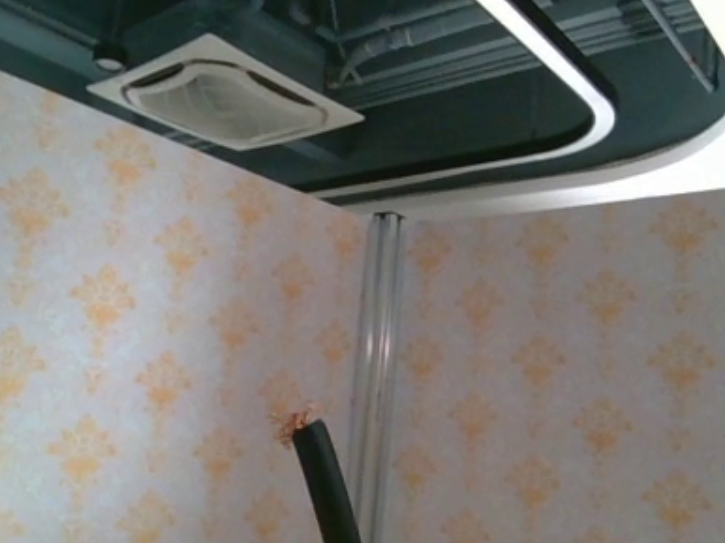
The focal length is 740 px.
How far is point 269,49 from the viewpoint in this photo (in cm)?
315.4

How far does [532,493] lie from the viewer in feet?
2.38

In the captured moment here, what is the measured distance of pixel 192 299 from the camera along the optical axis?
68.4 centimetres

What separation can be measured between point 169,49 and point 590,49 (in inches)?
69.10

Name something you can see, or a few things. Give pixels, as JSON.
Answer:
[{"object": "black cable", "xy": [333, 530]}]

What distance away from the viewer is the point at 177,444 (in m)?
0.66

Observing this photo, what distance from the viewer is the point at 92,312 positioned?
608 millimetres

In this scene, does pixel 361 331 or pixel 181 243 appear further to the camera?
pixel 361 331

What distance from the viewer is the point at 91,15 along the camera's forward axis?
3337mm

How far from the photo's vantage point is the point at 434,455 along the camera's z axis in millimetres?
804

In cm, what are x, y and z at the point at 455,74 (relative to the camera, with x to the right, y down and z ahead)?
(43.0, -90.7, 348.2)

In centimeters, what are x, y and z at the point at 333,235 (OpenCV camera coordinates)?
(-3.2, -3.9, 83.4)

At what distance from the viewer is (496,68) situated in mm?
3403

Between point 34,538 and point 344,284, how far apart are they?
0.42 m

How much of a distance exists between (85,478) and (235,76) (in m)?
2.87

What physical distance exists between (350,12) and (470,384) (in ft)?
8.97

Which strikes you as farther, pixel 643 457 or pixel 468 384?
pixel 468 384

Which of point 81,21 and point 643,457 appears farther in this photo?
point 81,21
